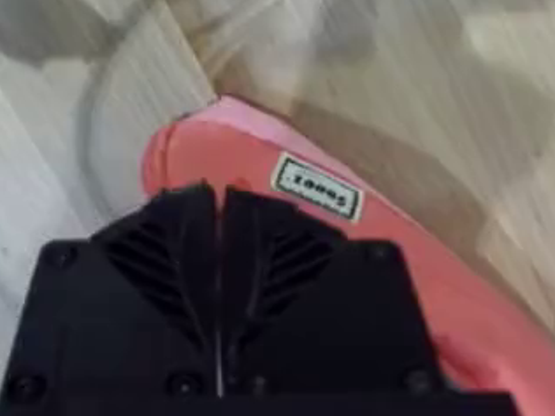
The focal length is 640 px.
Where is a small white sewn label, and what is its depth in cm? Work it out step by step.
Pixel: (302, 179)
Opposite edges: (275, 168), (362, 207)
Apparent size = √((362 − 275)² + (207 − 168)²) = 95 px
Real size ≈ 3.7 cm
Distance from the camera = focal length × real size ÷ apparent size = 640 × 3.7 ÷ 95 = 24.9 cm
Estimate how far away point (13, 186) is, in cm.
32.2
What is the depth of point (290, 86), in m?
0.284
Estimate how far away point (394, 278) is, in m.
0.141
